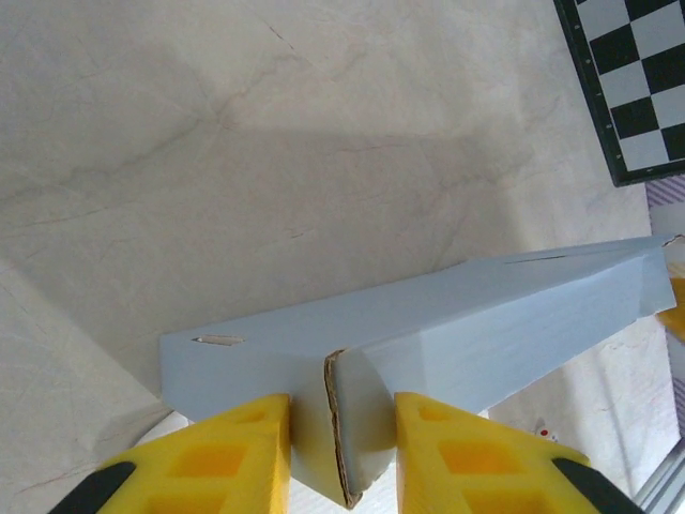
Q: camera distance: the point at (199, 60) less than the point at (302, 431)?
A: No.
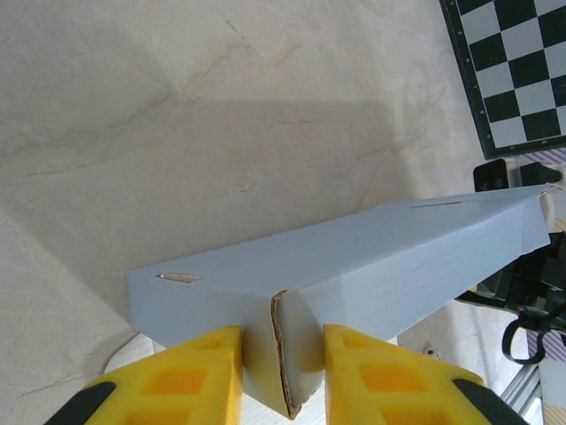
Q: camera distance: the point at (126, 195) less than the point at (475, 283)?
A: No.
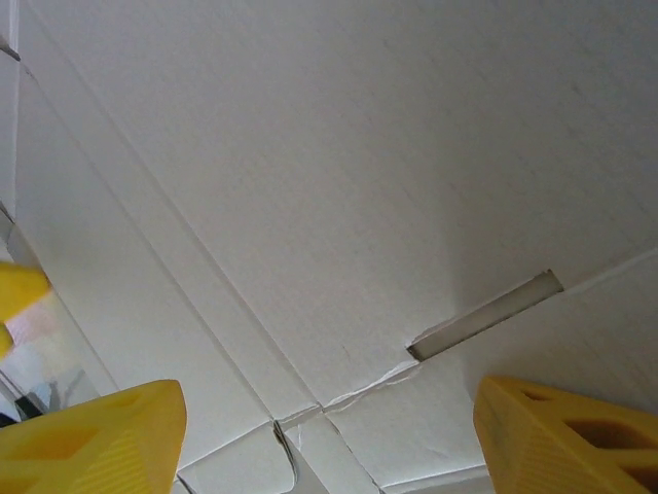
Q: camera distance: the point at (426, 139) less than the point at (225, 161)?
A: Yes.
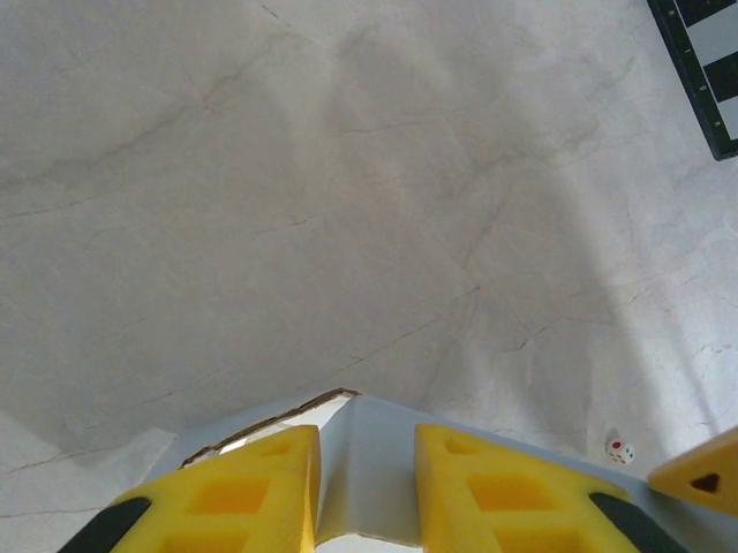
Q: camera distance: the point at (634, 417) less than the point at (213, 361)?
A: No.
